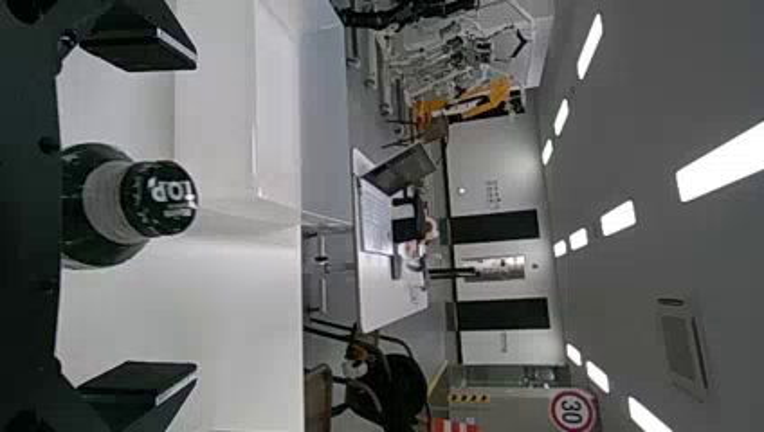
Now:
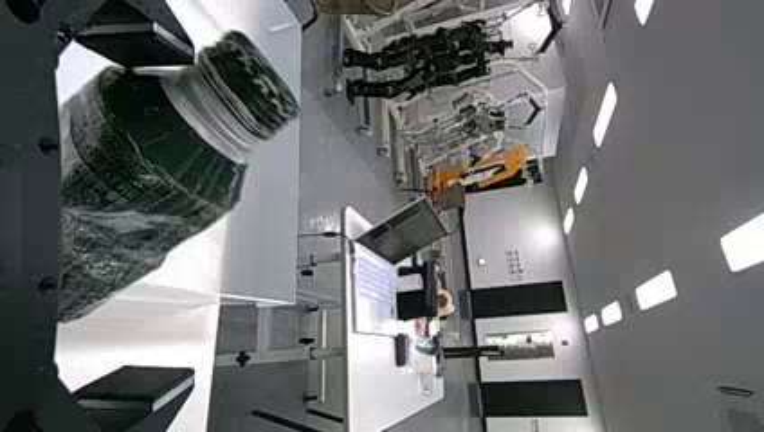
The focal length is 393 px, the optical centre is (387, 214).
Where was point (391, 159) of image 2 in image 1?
[378, 91]
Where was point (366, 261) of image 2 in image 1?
[369, 194]
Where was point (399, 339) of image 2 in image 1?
[393, 258]
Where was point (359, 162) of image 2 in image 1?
[348, 96]
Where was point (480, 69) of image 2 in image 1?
[468, 2]
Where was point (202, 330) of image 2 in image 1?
[292, 245]
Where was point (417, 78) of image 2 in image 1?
[405, 9]
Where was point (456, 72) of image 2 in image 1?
[445, 4]
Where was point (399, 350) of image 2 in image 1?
[393, 267]
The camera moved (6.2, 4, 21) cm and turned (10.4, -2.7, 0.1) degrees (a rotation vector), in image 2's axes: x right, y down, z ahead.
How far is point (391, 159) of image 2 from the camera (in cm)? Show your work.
Same point in image 1: (378, 91)
Lens distortion: small
Without the rotation = (378, 91) rotated by (-10.4, 2.7, -0.1) degrees = (396, 166)
Shift in y = 166 - 159 = 7 px, too small to triangulate
Depth by eye ≈ 442.6 cm
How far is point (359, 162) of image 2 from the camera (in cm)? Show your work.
Same point in image 1: (348, 96)
Lens distortion: small
Without the rotation = (348, 96) rotated by (-10.4, 2.7, -0.1) degrees = (368, 171)
Shift in x = 368 - 359 = 9 px, too small to triangulate
Depth by eye ≈ 332.6 cm
